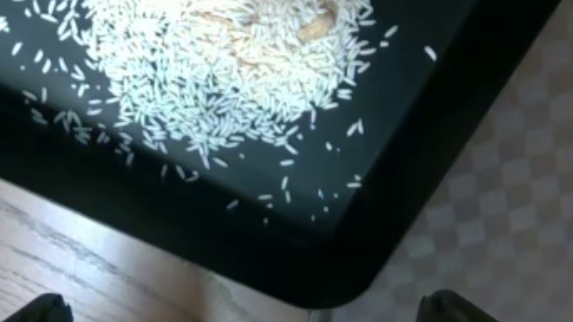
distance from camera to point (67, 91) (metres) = 0.23
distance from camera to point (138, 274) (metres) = 0.26
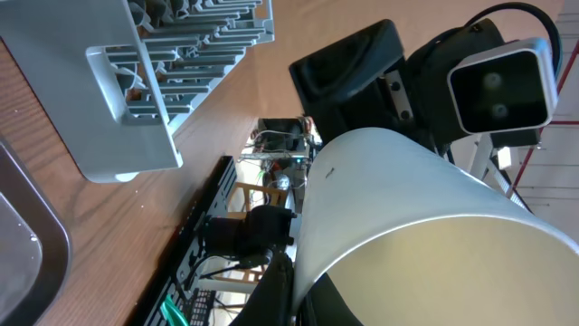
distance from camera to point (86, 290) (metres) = 0.29
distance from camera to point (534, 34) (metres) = 0.72
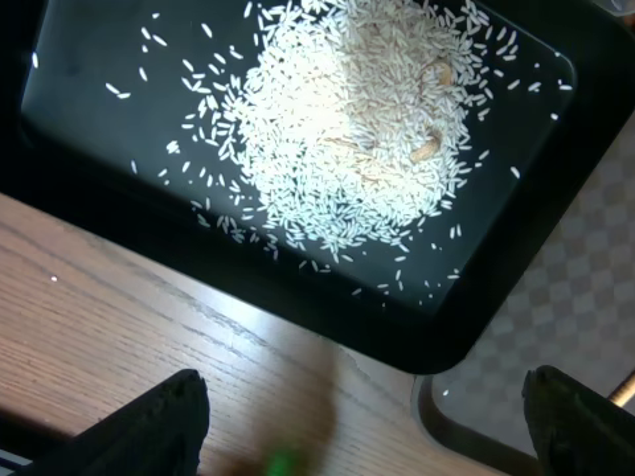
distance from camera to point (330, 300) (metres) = 0.25
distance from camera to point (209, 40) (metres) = 0.22
